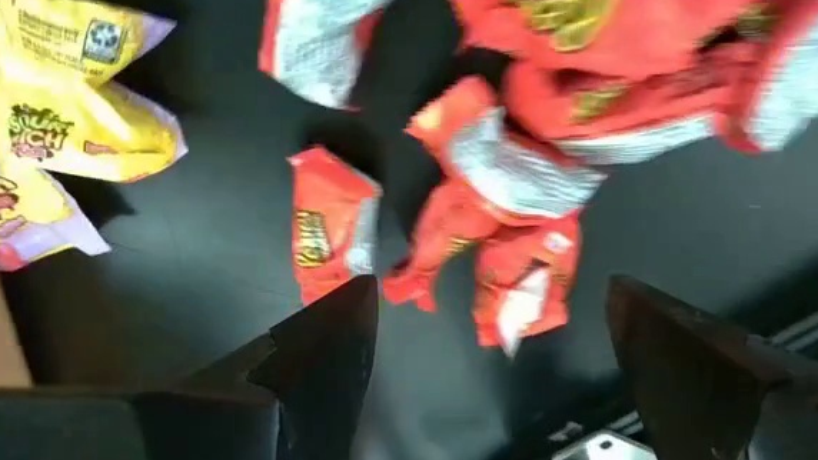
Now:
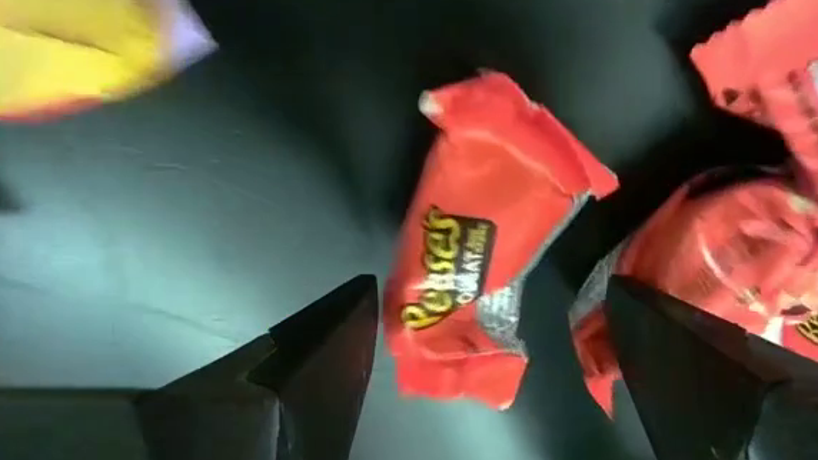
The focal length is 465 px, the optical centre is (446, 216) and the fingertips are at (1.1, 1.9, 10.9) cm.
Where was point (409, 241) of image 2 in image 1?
[292, 222]
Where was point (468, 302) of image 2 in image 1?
[329, 254]
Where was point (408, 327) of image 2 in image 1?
[299, 266]
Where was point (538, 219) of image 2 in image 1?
[343, 211]
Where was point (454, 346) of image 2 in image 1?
[330, 278]
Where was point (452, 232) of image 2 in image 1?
[306, 218]
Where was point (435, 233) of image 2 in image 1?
[299, 219]
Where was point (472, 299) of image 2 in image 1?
[330, 252]
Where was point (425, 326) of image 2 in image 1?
[310, 266]
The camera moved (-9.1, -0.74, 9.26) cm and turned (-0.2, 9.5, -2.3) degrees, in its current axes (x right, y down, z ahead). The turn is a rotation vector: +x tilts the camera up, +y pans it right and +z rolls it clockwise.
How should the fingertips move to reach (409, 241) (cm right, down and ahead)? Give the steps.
Match in image 1: (292, 222)
Lens distortion: small
With the camera's turn undone = (292, 222) rotated by (0.2, -9.5, 2.3) degrees = (201, 212)
Disparity in x = 201 - 409 = -208 px
Pixels from centre = 201 - 446 = -245 px
Depth = (focal length × move right - pixels from centre × move ahead) / disparity = (465 × (-9.1) - (-245) × 9.26) / (-208) = (-4231.5 - (-2268.7)) / (-208) = -1962.8 / (-208) = 9.4 cm
Right of the camera = (x - centre x) × depth / focal length = (409 - 446) × 9.4 / 465 = -0.7 cm
Down from the camera = (y - centre y) × depth / focal length = (241 - 216) × 9.4 / 465 = 0.5 cm
From the fingertips = (right, down, depth) - fingertips = (-0.7, 0.5, 9.4) - (1.1, 1.9, 10.9) = (-1.8, -1.4, -1.5) cm
Between the fingers? maybe
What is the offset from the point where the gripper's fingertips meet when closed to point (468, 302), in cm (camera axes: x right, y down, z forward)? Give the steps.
Match in image 1: (329, 254)
Lens distortion: small
With the camera's turn undone = (329, 254) rotated by (0.2, -9.5, 2.3) degrees = (241, 248)
Disparity in x = 241 - 468 = -227 px
Pixels from centre = 241 - 446 = -205 px
Depth = (focal length × move right - pixels from centre × move ahead) / disparity = (465 × (-9.1) - (-205) × 9.26) / (-227) = (-4231.5 - (-1898.3)) / (-227) = -2333.2 / (-227) = 10.3 cm
Right of the camera = (x - centre x) × depth / focal length = (468 - 446) × 10.3 / 465 = 0.5 cm
Down from the camera = (y - centre y) × depth / focal length = (302 - 216) × 10.3 / 465 = 1.9 cm
From the fingertips = (right, down, depth) - fingertips = (0.5, 1.9, 10.3) - (1.1, 1.9, 10.9) = (-0.6, 0.0, -0.6) cm
Between the fingers? yes
